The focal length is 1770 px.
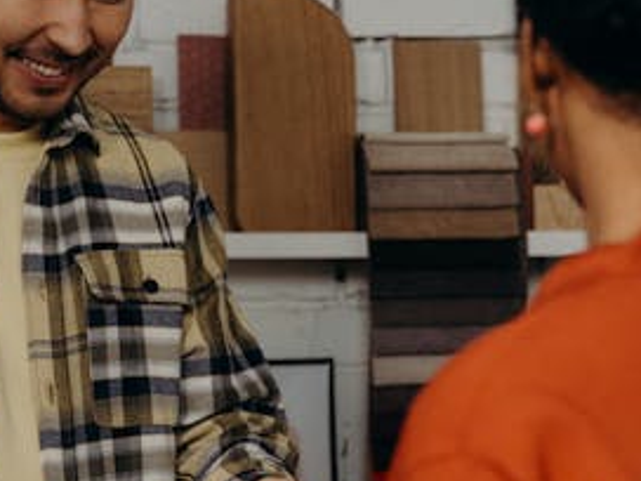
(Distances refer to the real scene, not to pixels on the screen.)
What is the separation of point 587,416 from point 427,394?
0.28ft

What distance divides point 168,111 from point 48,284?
2.88 ft

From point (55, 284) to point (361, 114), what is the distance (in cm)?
98

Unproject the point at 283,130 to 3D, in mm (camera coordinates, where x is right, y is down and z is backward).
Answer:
(-52, -156, -2530)

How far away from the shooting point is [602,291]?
898 mm

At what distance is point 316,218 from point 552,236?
0.34m

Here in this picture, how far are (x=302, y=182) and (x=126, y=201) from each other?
0.73 meters

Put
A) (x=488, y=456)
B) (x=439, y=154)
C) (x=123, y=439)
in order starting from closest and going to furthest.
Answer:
(x=488, y=456) < (x=123, y=439) < (x=439, y=154)

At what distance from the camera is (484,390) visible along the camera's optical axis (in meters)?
0.86

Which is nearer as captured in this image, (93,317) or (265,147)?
(93,317)

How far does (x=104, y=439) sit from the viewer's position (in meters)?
1.76

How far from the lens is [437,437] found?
87 cm

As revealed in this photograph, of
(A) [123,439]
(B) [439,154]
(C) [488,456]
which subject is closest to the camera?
(C) [488,456]

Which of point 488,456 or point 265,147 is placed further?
point 265,147

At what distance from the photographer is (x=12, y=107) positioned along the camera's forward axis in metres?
1.73

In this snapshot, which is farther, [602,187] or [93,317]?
[93,317]

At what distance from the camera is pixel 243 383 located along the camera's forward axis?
6.17ft

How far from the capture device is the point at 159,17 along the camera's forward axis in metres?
2.59

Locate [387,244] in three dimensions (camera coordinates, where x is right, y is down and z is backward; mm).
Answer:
(95, 5, -2520)

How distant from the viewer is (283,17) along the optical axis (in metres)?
2.53

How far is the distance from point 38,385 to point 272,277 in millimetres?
919

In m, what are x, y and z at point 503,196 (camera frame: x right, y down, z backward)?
(0.25, -0.06, -2.48)

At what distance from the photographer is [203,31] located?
8.54ft
